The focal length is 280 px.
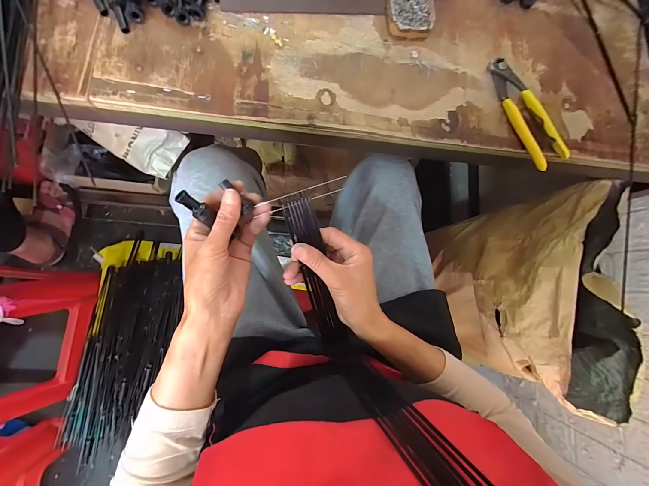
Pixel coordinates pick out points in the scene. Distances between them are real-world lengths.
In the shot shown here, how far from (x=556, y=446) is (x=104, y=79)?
3.601 ft

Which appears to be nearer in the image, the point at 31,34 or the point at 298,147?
the point at 31,34

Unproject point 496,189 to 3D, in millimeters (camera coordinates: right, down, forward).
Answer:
(498, -154, 811)

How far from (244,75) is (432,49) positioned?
0.261 metres

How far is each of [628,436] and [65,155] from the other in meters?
1.457

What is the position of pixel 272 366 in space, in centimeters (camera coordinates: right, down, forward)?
(-7.0, 16.5, 37.4)

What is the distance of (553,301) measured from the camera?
0.433m

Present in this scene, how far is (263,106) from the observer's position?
1.157 ft

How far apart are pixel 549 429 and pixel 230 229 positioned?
2.899ft

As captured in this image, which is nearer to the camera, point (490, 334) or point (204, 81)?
point (204, 81)

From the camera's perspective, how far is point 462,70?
0.392 meters

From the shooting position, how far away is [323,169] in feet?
3.683

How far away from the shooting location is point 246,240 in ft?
1.024

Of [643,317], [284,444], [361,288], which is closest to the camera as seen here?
[284,444]

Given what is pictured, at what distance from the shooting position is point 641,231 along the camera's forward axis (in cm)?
51.5

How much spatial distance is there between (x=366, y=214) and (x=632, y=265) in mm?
533

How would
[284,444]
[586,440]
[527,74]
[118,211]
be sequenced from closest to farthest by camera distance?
1. [284,444]
2. [527,74]
3. [586,440]
4. [118,211]

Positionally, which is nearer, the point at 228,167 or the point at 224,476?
the point at 224,476

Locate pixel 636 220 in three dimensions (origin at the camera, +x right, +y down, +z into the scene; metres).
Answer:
(0.579, -0.042, 0.521)

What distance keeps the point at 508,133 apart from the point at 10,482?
4.344 ft

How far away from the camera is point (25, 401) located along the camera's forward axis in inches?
27.63

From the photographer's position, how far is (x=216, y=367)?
0.293 meters

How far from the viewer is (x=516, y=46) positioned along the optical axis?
40.3 centimetres
